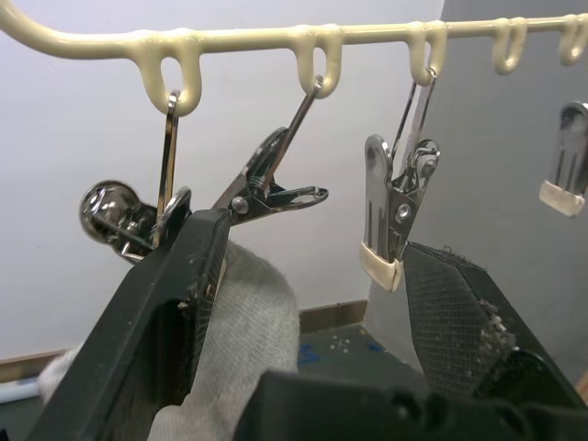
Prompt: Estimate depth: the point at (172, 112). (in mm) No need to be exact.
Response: 120

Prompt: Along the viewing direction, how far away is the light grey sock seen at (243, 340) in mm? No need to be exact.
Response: 129

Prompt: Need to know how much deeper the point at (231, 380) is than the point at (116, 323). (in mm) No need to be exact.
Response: 66

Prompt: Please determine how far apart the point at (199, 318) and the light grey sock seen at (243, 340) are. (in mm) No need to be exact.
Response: 66

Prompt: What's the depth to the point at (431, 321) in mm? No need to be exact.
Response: 87

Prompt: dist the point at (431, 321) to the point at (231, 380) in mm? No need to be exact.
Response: 76

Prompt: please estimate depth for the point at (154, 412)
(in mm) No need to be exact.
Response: 68

